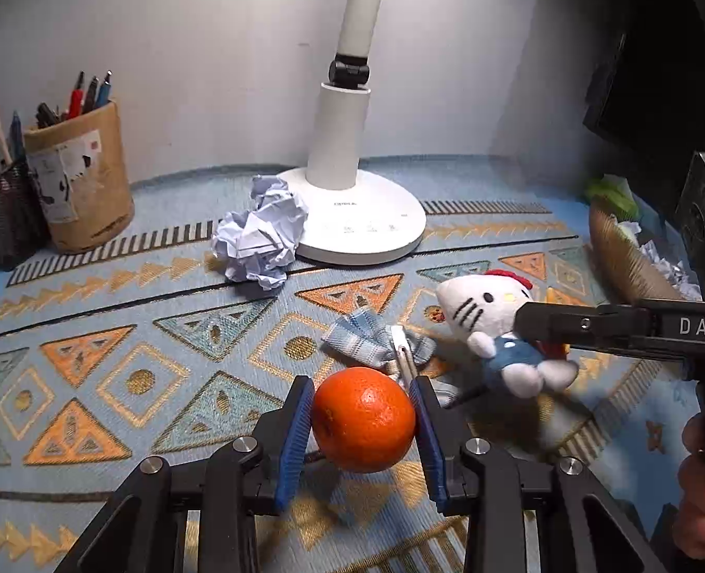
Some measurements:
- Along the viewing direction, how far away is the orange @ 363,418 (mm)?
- 94 mm
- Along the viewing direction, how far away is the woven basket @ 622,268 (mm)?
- 240 mm
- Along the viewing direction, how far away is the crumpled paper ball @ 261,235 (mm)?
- 191 mm
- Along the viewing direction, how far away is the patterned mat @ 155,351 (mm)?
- 165 mm
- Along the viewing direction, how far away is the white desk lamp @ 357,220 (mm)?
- 266 mm
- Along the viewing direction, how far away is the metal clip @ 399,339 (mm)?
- 182 mm
